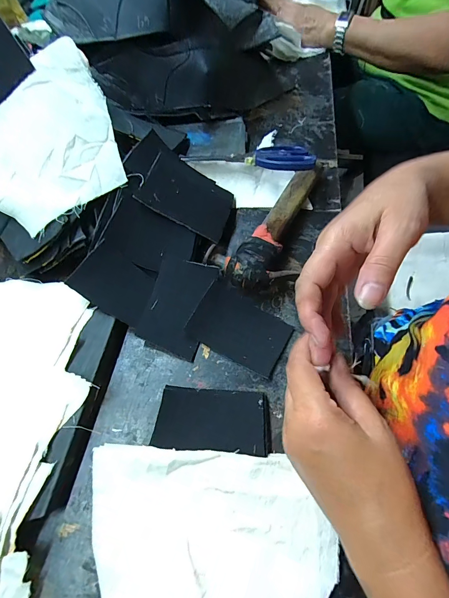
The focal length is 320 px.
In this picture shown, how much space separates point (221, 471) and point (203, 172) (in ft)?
1.215

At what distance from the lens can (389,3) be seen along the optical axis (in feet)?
2.187

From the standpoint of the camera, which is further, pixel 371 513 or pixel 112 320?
pixel 112 320

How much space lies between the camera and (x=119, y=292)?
36.2 centimetres

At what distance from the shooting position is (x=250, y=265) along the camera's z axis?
35.1 cm

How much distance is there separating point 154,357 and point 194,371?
4.9 cm

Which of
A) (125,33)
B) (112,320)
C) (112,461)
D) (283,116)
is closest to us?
(112,461)

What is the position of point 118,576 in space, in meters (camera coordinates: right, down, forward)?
(-0.086, 0.226, 0.258)

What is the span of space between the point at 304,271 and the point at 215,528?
8.83 inches

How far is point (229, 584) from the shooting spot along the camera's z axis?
0.249 meters

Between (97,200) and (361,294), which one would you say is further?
(97,200)

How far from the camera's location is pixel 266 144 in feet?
1.612

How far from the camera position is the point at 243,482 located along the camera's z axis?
10.78 inches

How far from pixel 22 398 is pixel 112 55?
465 mm

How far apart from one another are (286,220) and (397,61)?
1.361 ft

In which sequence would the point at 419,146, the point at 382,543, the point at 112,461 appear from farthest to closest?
1. the point at 419,146
2. the point at 112,461
3. the point at 382,543

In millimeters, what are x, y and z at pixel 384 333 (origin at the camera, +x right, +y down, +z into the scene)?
(197, 42, 391)

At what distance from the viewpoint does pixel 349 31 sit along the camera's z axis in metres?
0.553

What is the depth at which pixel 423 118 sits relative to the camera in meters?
0.699

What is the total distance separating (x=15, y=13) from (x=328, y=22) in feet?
1.988

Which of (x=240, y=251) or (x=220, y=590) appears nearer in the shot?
(x=220, y=590)

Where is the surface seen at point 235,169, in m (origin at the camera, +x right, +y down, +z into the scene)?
(0.016, -0.185, 0.454)

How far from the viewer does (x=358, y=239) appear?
0.742 ft
